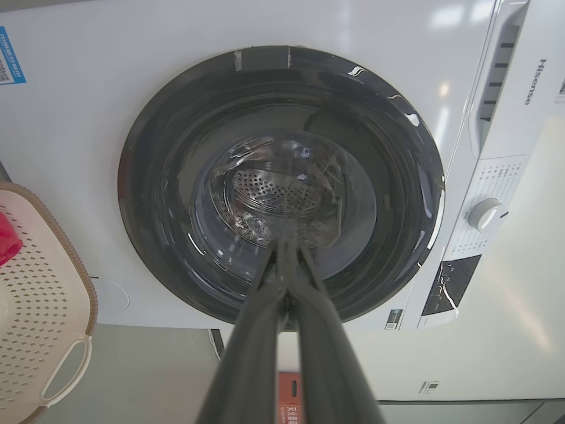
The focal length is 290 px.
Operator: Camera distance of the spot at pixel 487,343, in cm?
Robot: approx. 83.9 cm
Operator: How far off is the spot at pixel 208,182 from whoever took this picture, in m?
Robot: approx. 0.466 m
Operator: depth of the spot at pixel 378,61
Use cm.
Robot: approx. 33.3 cm
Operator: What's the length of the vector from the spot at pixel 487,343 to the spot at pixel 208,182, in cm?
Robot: approx. 93.4 cm
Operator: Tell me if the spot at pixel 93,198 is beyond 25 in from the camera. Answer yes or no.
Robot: no
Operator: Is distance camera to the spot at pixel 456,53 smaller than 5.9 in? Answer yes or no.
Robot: no
